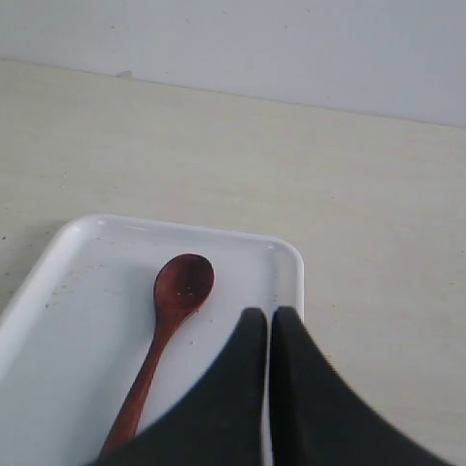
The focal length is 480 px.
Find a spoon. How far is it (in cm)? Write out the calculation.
Location: (183, 283)
Edge pixels: (104, 443), (197, 255)
Span in pixels = sqrt((197 - 104)^2 + (443 - 255)^2) = 210 px
Real span ≈ 14.4 cm
Distance = focal length * real span / span in pixels = 480 * 14.4 / 210 = 32.9 cm
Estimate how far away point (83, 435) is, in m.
0.266
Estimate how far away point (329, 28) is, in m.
0.621
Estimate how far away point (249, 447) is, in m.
0.062
